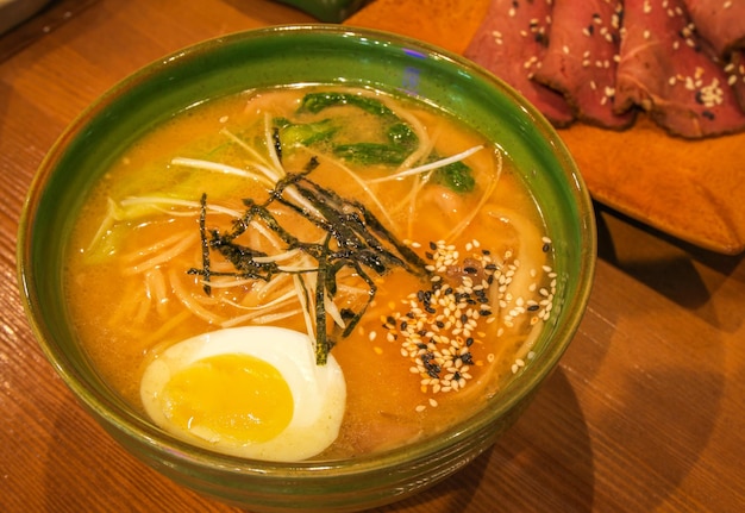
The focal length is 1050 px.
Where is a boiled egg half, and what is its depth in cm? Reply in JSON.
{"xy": [248, 393], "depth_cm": 30.2}
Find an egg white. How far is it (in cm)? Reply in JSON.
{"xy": [295, 371], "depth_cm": 30.6}
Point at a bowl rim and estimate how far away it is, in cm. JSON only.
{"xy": [302, 467], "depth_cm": 26.4}
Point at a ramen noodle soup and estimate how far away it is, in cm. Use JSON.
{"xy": [308, 271], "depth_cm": 33.0}
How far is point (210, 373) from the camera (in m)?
0.305
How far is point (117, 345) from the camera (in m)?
0.316
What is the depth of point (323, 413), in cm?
30.0
